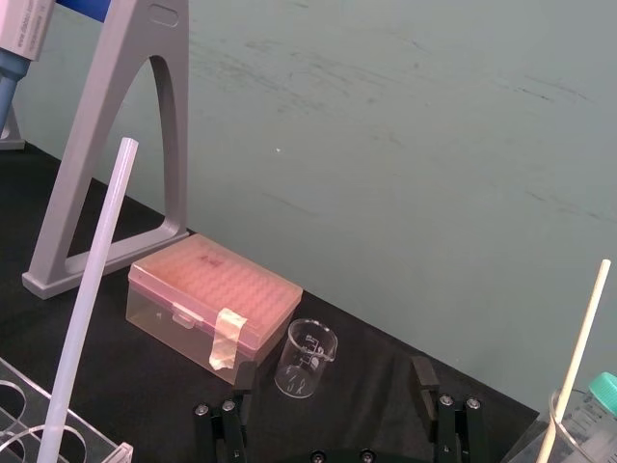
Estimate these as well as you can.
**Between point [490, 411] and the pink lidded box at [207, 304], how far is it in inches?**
11.1

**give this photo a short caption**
lab gear on a black bench

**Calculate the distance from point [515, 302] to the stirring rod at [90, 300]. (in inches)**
25.0

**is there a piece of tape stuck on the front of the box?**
yes, a strip of pale tape runs from the lid down the front.

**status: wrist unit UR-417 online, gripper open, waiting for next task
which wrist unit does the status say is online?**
UR-417

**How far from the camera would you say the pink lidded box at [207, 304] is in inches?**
10.8

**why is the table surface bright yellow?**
it isn't yellow, the table surface is black.

